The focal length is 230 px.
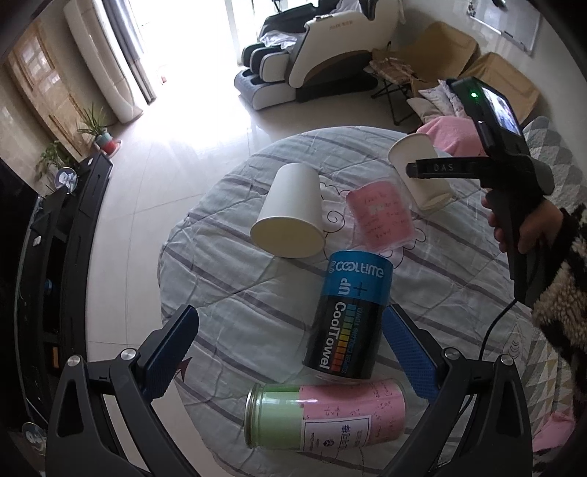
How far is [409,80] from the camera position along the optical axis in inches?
39.46

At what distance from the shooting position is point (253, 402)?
14.4 centimetres

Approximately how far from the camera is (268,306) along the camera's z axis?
8.99 inches

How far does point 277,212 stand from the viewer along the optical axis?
7.72 inches

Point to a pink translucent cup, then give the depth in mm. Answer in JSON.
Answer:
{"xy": [382, 220], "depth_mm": 212}

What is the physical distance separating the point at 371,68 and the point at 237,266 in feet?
6.02

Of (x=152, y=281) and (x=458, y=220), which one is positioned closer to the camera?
(x=458, y=220)

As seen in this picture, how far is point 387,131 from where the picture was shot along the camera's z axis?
331mm

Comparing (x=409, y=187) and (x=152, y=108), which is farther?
(x=152, y=108)

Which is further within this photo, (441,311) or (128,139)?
(128,139)

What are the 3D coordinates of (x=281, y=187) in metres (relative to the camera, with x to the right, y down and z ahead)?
(-0.007, -0.053, 0.219)

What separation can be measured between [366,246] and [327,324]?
10.0 cm

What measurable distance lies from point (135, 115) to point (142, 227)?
59.80 inches

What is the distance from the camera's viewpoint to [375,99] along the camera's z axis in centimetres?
150.1

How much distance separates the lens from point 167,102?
5.564 ft

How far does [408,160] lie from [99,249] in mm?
1602

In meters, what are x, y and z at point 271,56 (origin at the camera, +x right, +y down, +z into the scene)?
(-0.108, -1.198, 1.100)

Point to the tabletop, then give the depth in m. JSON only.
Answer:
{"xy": [220, 279], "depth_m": 0.242}

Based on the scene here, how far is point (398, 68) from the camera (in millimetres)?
1102
